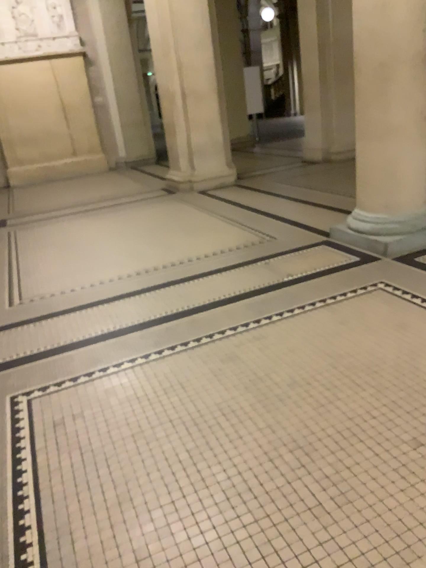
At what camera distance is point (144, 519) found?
1631 millimetres

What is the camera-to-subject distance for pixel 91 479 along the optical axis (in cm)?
184

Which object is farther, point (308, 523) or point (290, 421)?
point (290, 421)

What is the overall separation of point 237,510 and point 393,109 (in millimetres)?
3005

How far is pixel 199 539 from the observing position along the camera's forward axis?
153 centimetres

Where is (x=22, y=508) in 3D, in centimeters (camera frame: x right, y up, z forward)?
(-70, -85, 175)

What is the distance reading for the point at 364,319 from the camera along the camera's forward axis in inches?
109

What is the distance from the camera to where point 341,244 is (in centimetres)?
403

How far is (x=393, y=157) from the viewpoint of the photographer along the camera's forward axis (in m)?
3.59

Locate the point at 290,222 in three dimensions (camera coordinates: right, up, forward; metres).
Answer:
(0.81, 0.58, 4.91)

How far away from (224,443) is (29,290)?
8.78ft

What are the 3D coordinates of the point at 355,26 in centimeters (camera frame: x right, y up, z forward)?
(102, 180, 341)

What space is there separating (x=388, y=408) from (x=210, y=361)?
37.1 inches

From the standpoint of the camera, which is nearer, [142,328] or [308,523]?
[308,523]

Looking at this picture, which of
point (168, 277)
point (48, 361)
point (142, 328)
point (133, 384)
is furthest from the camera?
point (168, 277)

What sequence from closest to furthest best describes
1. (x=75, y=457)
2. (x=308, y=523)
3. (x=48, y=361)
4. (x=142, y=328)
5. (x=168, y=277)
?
(x=308, y=523)
(x=75, y=457)
(x=48, y=361)
(x=142, y=328)
(x=168, y=277)

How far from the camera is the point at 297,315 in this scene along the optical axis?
294cm

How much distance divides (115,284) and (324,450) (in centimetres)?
250

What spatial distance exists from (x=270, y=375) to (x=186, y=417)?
49cm

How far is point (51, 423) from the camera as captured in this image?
2209mm

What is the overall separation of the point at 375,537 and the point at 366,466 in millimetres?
294

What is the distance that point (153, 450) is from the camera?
195cm

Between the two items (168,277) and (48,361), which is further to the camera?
(168,277)
